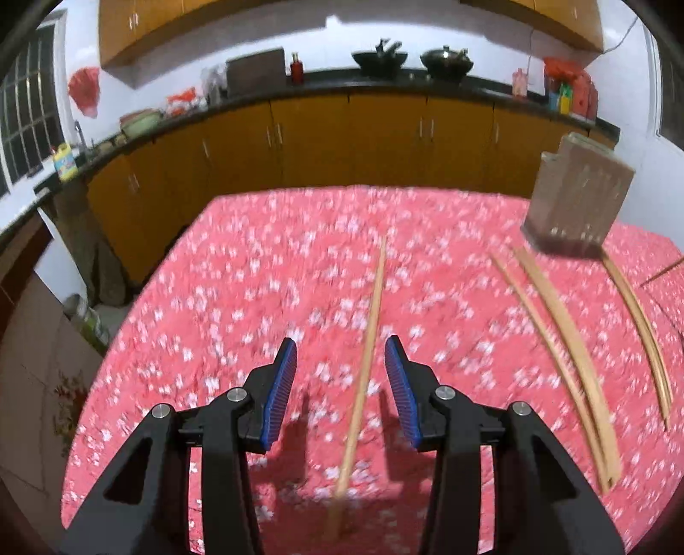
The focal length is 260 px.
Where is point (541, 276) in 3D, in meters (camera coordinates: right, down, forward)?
(0.211, -0.001, 0.219)

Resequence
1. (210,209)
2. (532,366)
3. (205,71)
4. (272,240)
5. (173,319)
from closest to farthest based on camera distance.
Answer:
(532,366) → (173,319) → (272,240) → (210,209) → (205,71)

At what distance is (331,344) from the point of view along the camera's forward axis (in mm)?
186

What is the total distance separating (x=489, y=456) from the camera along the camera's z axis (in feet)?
0.373

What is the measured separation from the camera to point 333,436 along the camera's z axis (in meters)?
0.137

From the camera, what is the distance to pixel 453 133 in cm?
112.7

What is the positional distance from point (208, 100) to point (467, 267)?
1.990 meters

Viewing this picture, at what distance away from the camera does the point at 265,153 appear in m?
1.238

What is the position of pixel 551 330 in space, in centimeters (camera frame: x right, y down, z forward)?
(18.4, 4.7, 17.3)

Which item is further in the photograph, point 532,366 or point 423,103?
point 423,103

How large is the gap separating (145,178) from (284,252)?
1446 millimetres

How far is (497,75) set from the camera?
1218 millimetres

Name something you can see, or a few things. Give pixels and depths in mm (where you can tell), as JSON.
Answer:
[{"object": "wooden chopstick", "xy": [370, 333], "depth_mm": 191}, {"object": "red flowered tablecloth", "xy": [257, 299], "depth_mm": 222}, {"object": "holder", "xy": [581, 192]}]

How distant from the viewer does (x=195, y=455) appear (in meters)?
0.122

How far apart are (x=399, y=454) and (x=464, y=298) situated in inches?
5.48

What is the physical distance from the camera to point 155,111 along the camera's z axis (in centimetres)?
128.8

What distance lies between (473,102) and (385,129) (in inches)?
19.61

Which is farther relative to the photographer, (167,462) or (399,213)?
(399,213)
